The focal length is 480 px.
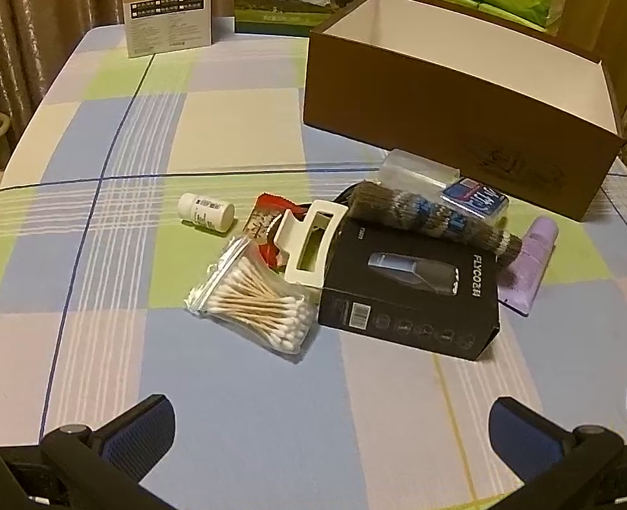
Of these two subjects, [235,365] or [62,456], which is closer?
[62,456]

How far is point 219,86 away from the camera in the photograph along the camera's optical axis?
2.001 ft

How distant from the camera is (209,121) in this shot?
55.1 cm

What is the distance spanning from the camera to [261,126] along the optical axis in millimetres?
549

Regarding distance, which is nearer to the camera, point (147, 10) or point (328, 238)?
point (328, 238)

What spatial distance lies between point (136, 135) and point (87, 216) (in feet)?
0.447

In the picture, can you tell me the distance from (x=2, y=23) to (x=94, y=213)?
1.390 m

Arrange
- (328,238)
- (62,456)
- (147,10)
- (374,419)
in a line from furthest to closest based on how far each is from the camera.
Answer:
1. (147,10)
2. (328,238)
3. (374,419)
4. (62,456)

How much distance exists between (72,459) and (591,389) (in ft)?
1.245

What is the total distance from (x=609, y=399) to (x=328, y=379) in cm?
23.2

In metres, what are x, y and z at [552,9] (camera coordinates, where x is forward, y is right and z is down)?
(0.660, 0.390, -0.416)

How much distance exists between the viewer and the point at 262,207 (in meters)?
0.414

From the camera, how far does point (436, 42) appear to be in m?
0.646

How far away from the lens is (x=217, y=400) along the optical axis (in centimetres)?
31.6

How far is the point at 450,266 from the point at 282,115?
0.308 metres

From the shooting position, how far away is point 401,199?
0.359m

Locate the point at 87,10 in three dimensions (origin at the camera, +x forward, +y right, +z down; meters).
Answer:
(1.368, -0.771, -0.839)

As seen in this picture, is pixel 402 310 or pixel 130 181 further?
pixel 130 181

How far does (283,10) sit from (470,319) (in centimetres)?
59.8

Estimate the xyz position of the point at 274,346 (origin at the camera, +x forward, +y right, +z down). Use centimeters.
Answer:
(34.0, -2.8, 6.5)

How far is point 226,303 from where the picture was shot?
35.3cm

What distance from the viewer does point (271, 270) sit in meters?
0.369

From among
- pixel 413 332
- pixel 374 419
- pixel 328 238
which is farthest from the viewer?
pixel 328 238
